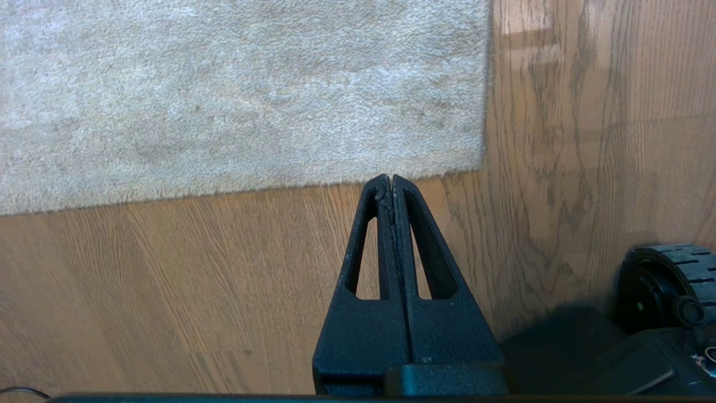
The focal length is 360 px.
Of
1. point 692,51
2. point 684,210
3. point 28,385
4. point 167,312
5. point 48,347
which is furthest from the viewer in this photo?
point 28,385

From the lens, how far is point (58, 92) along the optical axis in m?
0.444

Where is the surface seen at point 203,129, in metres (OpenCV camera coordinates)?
(-0.193, -0.101, 0.450)

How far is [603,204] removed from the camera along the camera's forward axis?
47.3cm

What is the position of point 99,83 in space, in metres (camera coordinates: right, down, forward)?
(-0.313, -0.155, 0.435)

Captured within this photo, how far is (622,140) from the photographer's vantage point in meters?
0.436

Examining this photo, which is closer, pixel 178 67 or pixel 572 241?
pixel 178 67

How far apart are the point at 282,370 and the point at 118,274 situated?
310mm

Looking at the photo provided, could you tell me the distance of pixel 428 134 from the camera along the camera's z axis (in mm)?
425

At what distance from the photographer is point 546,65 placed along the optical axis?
0.408 m

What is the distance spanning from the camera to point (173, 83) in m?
0.429

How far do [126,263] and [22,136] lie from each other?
0.711 ft

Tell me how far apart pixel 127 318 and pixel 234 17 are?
1.692 feet

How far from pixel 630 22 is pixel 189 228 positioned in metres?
0.600

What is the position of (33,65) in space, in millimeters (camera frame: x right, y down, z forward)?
(-391, -175, 432)

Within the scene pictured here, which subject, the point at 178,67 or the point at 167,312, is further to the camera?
the point at 167,312

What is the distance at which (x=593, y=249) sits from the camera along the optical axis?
19.74 inches

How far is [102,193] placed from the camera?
50.1cm

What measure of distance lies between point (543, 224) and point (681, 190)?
0.170 m

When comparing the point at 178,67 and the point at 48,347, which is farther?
the point at 48,347

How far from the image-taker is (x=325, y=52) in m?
0.404

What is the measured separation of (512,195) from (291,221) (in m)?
0.301

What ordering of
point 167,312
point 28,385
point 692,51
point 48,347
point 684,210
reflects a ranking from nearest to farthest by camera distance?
point 692,51, point 684,210, point 167,312, point 48,347, point 28,385
